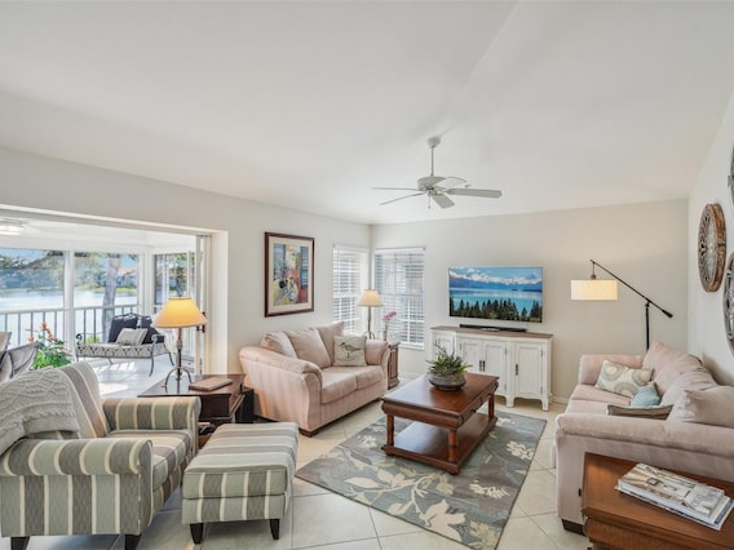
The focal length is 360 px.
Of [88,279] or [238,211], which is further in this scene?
[88,279]

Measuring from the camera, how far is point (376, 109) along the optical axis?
8.81 ft

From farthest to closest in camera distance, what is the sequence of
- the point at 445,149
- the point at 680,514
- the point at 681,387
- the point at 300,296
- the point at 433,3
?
the point at 300,296 > the point at 445,149 > the point at 681,387 > the point at 433,3 > the point at 680,514

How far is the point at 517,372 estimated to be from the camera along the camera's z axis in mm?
4343

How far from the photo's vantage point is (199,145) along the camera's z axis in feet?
9.64

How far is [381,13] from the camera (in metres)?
1.88

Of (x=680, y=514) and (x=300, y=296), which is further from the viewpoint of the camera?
(x=300, y=296)

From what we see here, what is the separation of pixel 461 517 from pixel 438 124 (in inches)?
113

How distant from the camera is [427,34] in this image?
2031 millimetres

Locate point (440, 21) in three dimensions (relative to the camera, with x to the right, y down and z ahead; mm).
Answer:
(398, -1377, 1952)

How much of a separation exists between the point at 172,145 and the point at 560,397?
4.91 meters

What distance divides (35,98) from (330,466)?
3188 millimetres

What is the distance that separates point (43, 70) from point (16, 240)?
13.9ft

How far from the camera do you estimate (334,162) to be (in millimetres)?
3533

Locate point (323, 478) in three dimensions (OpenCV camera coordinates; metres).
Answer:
(-0.33, 1.55, 2.77)

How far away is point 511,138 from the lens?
10.2 ft

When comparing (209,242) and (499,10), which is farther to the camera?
(209,242)

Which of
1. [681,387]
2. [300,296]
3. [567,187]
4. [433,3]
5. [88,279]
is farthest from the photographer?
[88,279]

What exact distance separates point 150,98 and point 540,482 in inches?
150

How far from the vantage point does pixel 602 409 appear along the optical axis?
2843mm

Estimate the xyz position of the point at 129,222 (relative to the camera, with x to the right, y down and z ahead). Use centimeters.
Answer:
(-208, -46, 323)

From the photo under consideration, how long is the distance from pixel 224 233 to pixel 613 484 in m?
3.79

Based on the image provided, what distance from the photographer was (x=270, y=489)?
6.90ft
